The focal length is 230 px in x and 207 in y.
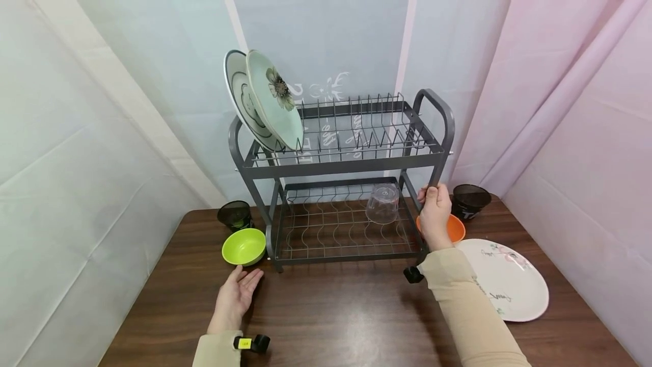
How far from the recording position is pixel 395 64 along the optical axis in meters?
0.482

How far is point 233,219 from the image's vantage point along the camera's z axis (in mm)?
688

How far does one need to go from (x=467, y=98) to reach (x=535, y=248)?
44.0 centimetres

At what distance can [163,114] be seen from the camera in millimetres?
548

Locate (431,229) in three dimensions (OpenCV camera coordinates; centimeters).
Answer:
(20.3, 9.6, 43.7)

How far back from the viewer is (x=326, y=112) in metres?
0.558

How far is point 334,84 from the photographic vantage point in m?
0.514

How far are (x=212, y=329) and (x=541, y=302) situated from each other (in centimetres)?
63.0

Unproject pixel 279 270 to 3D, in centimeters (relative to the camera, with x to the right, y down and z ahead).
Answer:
(-10.8, 24.4, 59.4)

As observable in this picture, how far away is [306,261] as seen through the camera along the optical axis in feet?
1.964

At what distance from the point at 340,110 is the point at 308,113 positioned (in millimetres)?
77

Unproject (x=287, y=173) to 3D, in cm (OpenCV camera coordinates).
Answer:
(-6.3, -1.9, 41.9)

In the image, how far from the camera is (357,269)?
0.582 meters

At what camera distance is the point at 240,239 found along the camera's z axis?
2.057 ft

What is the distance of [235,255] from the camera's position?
0.600 m

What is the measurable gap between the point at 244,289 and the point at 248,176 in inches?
11.41

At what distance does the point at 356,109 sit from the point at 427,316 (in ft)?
1.719

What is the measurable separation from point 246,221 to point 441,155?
0.511 m
